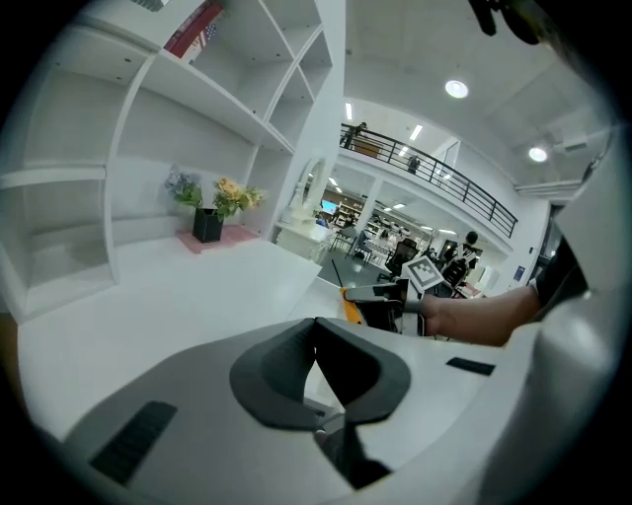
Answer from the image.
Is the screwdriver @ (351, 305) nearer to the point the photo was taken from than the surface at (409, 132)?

yes

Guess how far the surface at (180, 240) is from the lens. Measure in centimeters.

47.8 centimetres

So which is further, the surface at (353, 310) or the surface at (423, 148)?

the surface at (423, 148)

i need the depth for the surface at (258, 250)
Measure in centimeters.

69.5 centimetres

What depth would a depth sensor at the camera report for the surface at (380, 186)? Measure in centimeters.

375.3 centimetres

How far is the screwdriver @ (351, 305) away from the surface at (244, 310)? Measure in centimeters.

26.2 centimetres

